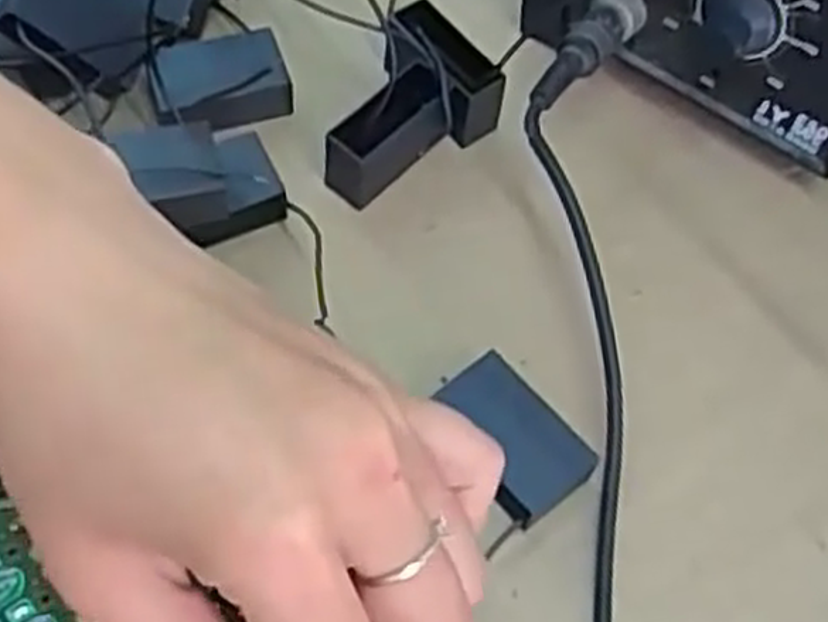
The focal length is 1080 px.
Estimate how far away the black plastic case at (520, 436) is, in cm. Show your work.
Endpoints: (459, 371), (566, 499)
Real size: about 5.2 cm
Size in the image = sqrt((566 - 459)^2 + (499 - 371)^2) = 167 px
Distance = focal length * real size / size in the image = 1080 * 5.2 / 167 = 33.6 cm
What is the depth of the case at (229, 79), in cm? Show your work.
Endpoints: (149, 79), (291, 79)
Real size: about 5.2 cm
Size in the image = 291 - 149 = 142 px
Distance = focal length * real size / size in the image = 1080 * 5.2 / 142 = 39.5 cm
